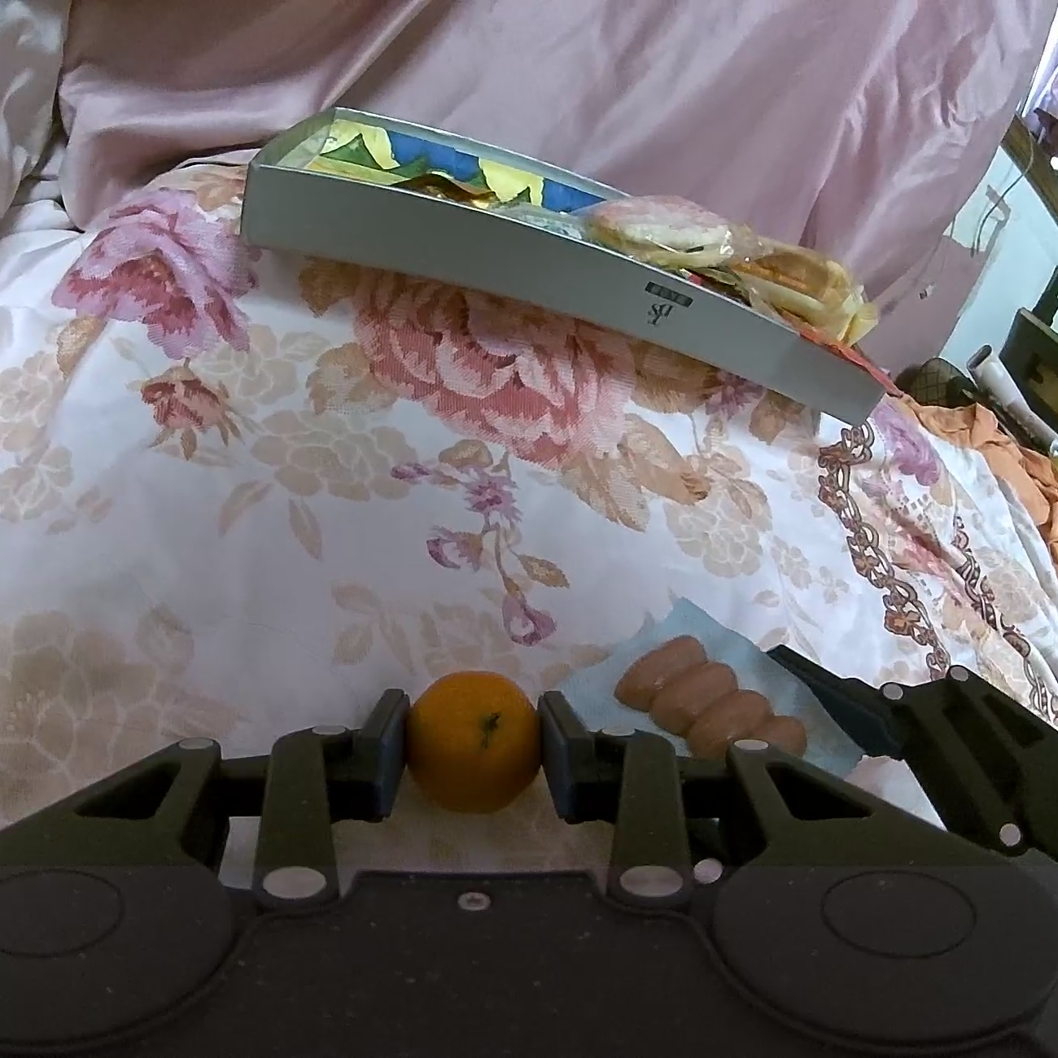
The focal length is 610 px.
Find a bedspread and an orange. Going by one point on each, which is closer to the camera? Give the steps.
Bedspread: at (222, 505), depth ≈ 19.6 cm
Orange: at (474, 741), depth ≈ 12.9 cm
Comparison: 12.9 < 19.6
Answer: orange
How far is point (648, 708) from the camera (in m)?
0.182
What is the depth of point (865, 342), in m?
0.795
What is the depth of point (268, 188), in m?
0.192
